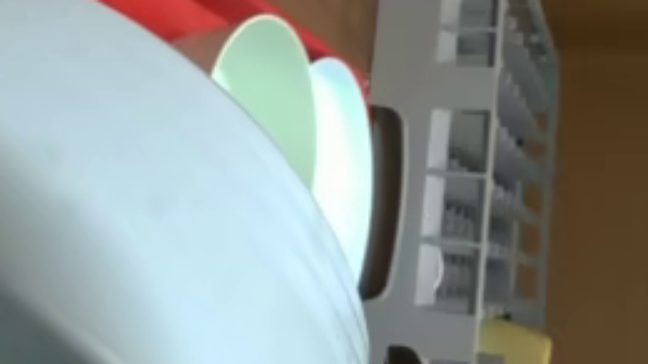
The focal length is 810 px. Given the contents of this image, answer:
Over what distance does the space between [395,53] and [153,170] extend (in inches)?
22.16

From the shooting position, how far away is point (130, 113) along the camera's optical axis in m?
0.074

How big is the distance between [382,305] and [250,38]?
0.298 m

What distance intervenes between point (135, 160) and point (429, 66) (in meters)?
0.558

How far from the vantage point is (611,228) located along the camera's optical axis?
106.5cm

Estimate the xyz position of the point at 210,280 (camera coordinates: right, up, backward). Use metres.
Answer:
(-0.009, -0.008, -0.068)

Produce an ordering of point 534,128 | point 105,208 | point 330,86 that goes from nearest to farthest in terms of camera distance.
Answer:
point 105,208 → point 330,86 → point 534,128

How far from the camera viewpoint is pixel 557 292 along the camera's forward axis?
1087 millimetres

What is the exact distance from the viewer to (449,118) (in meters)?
0.612

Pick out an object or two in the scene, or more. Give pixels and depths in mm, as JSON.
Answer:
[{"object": "cup", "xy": [512, 360], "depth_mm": 806}]

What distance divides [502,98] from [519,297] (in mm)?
348

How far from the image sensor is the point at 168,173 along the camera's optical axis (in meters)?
0.072

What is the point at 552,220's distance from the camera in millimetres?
1093

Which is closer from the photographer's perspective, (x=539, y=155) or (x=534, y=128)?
(x=534, y=128)

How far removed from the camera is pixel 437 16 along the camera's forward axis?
61.3 cm

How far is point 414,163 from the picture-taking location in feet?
2.010

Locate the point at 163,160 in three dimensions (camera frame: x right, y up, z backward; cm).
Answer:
(-1.4, 0.2, -7.2)

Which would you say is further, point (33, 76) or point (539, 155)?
point (539, 155)
